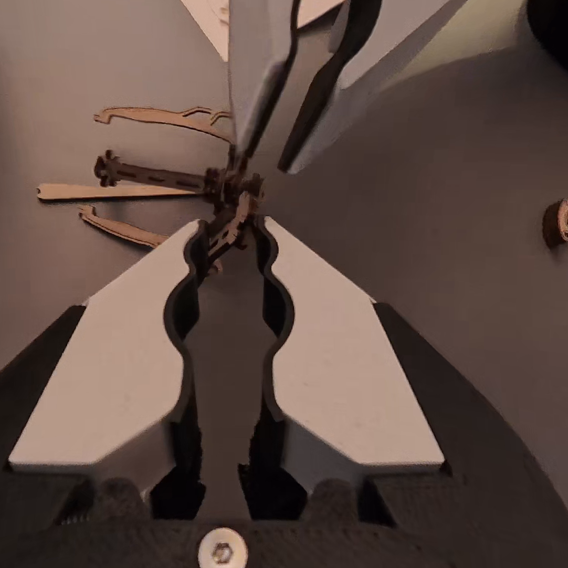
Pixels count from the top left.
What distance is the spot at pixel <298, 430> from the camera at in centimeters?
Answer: 7.1 cm
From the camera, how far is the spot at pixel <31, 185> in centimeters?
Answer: 19.7 cm
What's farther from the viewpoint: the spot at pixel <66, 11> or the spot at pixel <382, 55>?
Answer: The spot at pixel <66, 11>
